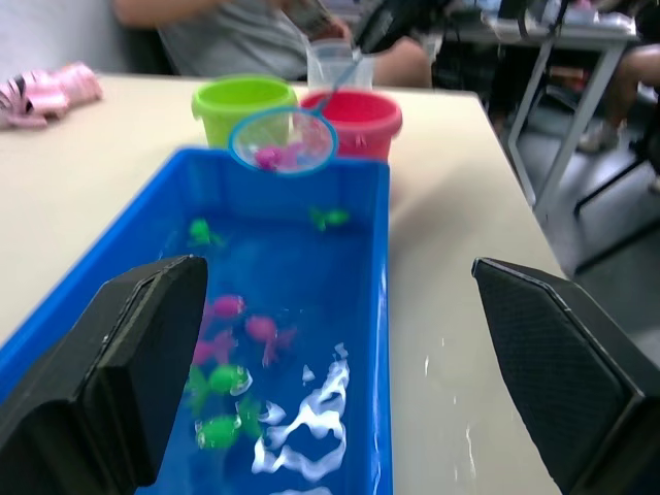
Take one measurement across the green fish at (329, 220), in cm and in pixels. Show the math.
Actual size ≈ 3.3 cm
Endpoints: (311, 219), (347, 221)
Apparent size = √((347 − 311)² + (221 − 219)²) = 36 px
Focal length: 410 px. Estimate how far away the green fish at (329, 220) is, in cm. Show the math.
Distance from the camera = focal length × actual size / apparent size = 410 × 3.3 / 36 = 37.6 cm
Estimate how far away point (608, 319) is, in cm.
6.6
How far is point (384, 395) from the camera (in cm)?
18.6
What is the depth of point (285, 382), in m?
0.253
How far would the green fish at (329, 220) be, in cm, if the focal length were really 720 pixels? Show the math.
Distance from the camera = focal length × actual size / apparent size = 720 × 3.3 / 36 = 66.0 cm
